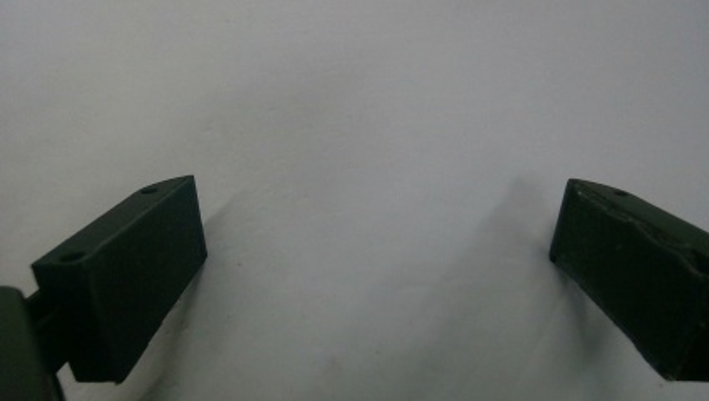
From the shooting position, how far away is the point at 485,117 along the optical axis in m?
0.118

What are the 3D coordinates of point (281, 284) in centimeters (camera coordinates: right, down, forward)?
(-1.9, 2.2, 9.4)

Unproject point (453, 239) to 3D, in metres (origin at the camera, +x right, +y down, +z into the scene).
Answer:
(0.027, 0.011, 0.100)

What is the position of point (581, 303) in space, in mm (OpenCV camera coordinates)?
(59, 27, 94)

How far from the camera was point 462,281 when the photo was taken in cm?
9.5

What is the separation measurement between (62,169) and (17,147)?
0.017 m

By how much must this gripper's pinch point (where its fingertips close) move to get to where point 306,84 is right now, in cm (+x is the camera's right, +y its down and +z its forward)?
(-2.1, -3.4, 1.3)

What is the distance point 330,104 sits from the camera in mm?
117

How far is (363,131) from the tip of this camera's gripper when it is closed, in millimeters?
18

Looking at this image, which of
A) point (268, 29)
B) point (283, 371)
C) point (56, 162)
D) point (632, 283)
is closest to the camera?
point (632, 283)

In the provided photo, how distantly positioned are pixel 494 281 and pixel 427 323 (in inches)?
0.84

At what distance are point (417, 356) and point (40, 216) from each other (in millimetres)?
108

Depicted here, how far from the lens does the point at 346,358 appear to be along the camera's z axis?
8.7 centimetres

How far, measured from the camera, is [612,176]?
0.362 ft

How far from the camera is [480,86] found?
0.123 m

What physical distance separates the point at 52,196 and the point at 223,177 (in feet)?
0.156

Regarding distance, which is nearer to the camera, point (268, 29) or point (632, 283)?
point (632, 283)

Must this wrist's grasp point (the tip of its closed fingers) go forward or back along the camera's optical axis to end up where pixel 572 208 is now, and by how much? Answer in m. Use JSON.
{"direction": "back", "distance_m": 0.028}

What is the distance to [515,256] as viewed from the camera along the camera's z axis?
9.8cm

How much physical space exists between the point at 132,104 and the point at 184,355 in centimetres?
8.0

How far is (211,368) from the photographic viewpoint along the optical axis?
85mm

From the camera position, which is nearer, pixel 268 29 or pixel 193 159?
pixel 193 159

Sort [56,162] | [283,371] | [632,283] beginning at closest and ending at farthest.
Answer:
1. [632,283]
2. [283,371]
3. [56,162]

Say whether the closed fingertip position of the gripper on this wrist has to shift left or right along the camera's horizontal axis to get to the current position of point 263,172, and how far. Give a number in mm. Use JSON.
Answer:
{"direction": "left", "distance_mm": 31}

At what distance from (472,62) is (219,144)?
0.090 m

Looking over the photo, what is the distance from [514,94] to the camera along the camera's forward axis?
12.2 cm
